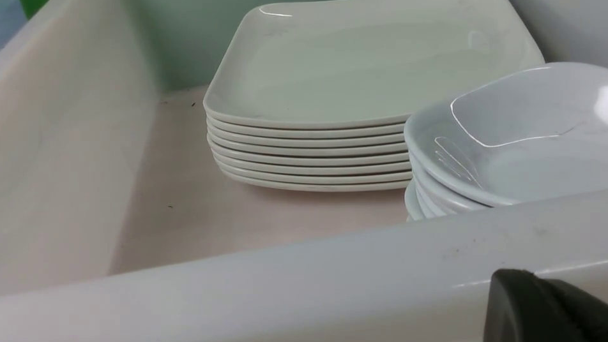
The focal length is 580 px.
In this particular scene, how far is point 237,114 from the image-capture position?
0.389 metres

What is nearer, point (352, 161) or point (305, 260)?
point (305, 260)

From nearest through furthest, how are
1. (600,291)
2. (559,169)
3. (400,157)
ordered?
(600,291), (559,169), (400,157)

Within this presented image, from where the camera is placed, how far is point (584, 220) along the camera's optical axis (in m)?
0.142

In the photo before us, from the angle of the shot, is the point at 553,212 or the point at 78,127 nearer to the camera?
the point at 553,212

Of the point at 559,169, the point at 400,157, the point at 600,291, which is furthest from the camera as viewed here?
the point at 400,157

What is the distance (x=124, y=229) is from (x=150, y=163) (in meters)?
0.092

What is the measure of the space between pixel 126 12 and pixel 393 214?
34.0 centimetres

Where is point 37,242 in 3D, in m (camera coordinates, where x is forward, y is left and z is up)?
(0.309, 0.140, -0.038)

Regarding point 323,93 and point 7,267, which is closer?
point 7,267

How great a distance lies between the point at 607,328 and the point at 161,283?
0.341 ft

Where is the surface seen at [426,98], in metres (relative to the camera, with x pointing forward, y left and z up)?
(0.383, -0.082, 0.049)

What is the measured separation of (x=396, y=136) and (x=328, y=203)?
76mm

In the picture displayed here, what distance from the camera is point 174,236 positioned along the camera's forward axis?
40.0cm

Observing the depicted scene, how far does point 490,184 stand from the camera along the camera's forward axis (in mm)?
255

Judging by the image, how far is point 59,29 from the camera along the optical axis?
0.394 meters

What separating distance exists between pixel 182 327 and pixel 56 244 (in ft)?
0.730

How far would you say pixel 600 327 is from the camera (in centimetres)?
7.5

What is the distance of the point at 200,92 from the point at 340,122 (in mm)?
283

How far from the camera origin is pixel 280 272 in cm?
14.3

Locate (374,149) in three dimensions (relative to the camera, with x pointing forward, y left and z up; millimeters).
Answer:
(365, -45, 14)

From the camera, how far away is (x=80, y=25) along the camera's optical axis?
438 millimetres

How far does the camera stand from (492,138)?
276mm
